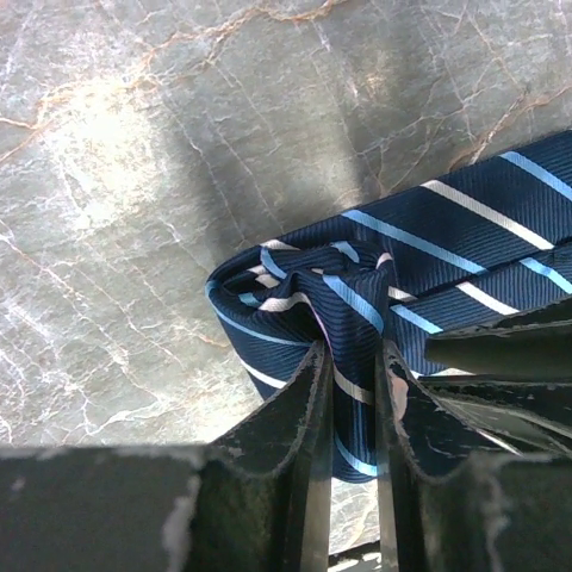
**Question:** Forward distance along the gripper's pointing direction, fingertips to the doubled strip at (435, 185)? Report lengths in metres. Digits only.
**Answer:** 0.042

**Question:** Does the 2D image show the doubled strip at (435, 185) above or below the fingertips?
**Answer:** above

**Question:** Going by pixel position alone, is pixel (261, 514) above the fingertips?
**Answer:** no

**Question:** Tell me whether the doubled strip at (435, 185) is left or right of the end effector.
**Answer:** right

